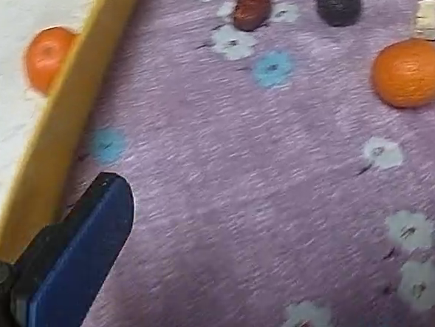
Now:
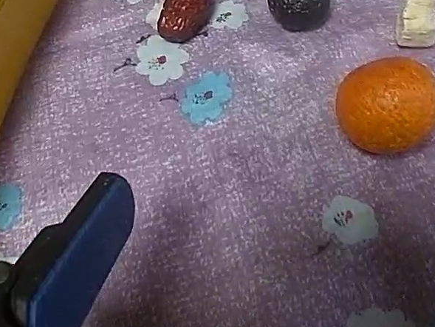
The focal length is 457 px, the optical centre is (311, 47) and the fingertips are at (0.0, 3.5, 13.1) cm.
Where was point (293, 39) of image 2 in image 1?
[335, 31]
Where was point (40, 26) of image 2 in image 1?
[127, 15]
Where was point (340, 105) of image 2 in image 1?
[373, 74]
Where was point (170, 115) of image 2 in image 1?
[246, 80]
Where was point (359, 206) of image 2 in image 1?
[389, 144]
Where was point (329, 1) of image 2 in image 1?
[360, 5]
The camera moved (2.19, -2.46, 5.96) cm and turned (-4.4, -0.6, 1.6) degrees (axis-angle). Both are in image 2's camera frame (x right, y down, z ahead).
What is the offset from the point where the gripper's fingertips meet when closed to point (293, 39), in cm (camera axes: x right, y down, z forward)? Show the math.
In image 1: (335, 31)
Lens distortion: small
Without the rotation = (335, 31) rotated by (4.4, 0.6, -1.6) degrees = (339, -5)
Disparity in x = 339 - 293 = 46 px
Pixels from centre = 339 - 311 = 28 px
Depth = (focal length · move right - pixels from centre · move ahead) / disparity = (457 · 2.19 - 28 · 5.96) / 46 = (1000.83 - 166.88) / 46 = 833.95 / 46 = 18.1 cm
Right of the camera = (x - centre x) · depth / focal length = (293 - 311) · 18.1 / 457 = -0.7 cm
Down from the camera = (y - centre y) · depth / focal length = (39 - 47) · 18.1 / 457 = -0.3 cm
Offset = (right, down, depth) - fingertips = (-0.7, -0.3, 18.1) - (0.0, 3.5, 13.1) = (-0.7, -3.8, 5.0) cm
If I closed now, would that point be between the fingertips? no
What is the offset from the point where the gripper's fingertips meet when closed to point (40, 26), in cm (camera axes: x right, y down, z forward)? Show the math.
In image 1: (127, 15)
Lens distortion: too large to triangulate
Estimated depth ≈ 17.6 cm
Right of the camera ≈ -12.0 cm
Down from the camera ≈ -0.9 cm
Offset = (right, down, depth) - fingertips = (-12.0, -0.9, 17.6) - (0.0, 3.5, 13.1) = (-12.0, -4.4, 4.5) cm
If I closed now, would that point be between the fingertips? no
